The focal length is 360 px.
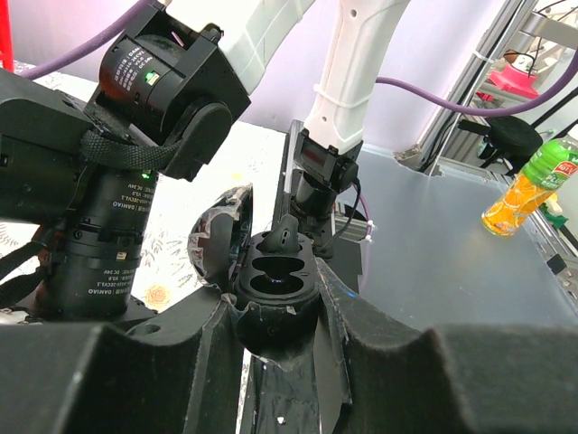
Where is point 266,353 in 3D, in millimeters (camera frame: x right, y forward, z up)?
(-4, 100, -37)

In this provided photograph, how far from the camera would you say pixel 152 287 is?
15.78 inches

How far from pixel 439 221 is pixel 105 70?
1.961ft

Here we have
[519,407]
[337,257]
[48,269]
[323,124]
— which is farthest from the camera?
[337,257]

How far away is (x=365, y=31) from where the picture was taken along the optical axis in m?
0.342

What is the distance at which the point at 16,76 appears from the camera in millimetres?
168

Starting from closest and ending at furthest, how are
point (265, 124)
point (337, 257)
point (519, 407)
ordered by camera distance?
point (519, 407) < point (337, 257) < point (265, 124)

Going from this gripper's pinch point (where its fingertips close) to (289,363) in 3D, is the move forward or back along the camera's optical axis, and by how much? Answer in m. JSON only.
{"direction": "back", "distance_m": 0.045}

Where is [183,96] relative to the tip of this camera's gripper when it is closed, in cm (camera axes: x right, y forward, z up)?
(-5.3, 4.7, 8.7)

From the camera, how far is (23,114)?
15.4cm

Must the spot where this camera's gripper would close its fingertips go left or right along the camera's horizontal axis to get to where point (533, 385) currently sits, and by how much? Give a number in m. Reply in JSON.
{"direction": "right", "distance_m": 0.024}

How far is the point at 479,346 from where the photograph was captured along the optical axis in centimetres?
3.3

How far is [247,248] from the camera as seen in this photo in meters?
0.125

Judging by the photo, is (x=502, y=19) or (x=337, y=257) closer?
(x=337, y=257)

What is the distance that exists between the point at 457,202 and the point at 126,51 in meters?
0.685

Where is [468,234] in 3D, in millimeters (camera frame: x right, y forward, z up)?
(341, 643, -26)

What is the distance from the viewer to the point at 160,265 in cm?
42.6

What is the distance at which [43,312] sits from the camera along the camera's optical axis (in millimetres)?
209

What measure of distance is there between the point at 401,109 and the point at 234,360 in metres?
0.751

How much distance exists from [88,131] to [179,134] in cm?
4.7

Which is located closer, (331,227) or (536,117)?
(331,227)

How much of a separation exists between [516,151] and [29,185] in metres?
1.854

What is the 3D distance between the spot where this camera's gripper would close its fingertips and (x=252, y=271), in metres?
0.034

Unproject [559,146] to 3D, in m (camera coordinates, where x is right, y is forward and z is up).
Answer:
(0.442, 0.557, 0.118)

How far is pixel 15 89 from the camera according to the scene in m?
0.155

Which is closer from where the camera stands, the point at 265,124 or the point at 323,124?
the point at 323,124

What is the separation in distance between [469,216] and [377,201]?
0.198 metres
